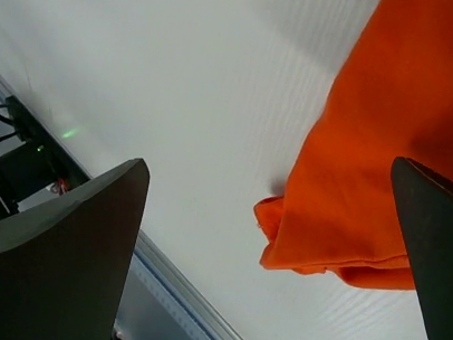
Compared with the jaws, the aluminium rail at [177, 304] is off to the left.
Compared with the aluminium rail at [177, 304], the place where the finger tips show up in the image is higher.
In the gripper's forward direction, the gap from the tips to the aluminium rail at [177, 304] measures 72 millimetres.
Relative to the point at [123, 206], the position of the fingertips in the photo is higher.
